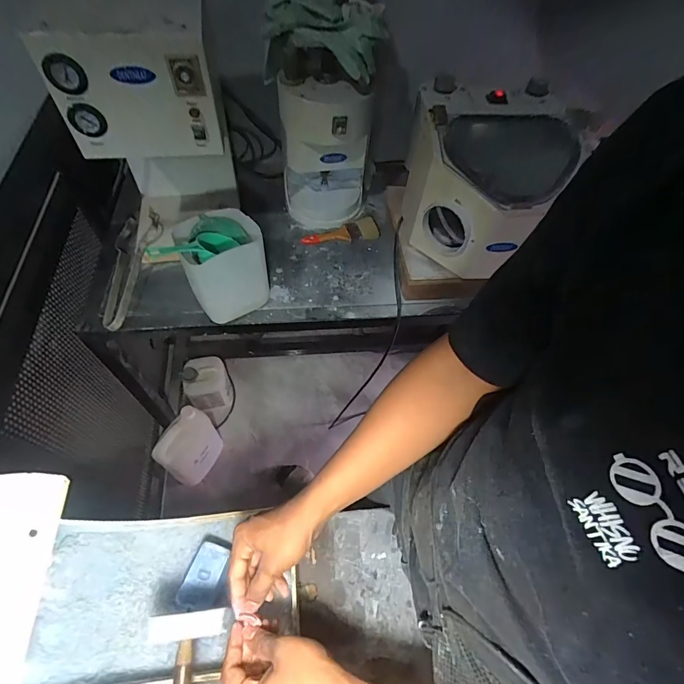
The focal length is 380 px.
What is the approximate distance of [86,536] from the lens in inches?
21.18

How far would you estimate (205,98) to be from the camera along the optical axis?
24.30 inches

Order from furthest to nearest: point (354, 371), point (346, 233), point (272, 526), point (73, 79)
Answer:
point (354, 371) → point (346, 233) → point (73, 79) → point (272, 526)

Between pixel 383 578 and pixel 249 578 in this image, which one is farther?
pixel 383 578

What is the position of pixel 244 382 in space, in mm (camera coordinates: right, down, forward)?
(-379, 156, 1485)

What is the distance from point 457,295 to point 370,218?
0.321 metres

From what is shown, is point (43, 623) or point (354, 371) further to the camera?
point (354, 371)

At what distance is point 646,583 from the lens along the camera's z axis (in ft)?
0.698

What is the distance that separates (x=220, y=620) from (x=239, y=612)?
2.1 centimetres

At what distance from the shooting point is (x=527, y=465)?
0.298 m

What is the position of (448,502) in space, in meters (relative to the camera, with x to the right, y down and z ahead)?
(0.101, 0.151, 0.359)

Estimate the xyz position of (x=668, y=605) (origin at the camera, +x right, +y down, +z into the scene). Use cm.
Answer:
(17.3, 13.9, 20.2)

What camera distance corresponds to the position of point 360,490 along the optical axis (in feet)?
1.466

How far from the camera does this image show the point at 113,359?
882mm

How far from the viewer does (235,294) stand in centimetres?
76.9

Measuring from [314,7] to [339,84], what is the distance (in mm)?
139

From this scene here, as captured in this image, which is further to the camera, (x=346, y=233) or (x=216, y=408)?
(x=216, y=408)

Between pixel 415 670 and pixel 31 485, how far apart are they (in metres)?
0.519

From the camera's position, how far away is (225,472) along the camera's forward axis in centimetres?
127.6

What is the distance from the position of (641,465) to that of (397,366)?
4.667ft

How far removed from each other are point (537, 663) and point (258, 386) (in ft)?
4.319

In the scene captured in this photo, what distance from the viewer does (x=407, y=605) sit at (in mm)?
561

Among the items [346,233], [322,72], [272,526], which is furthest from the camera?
[346,233]
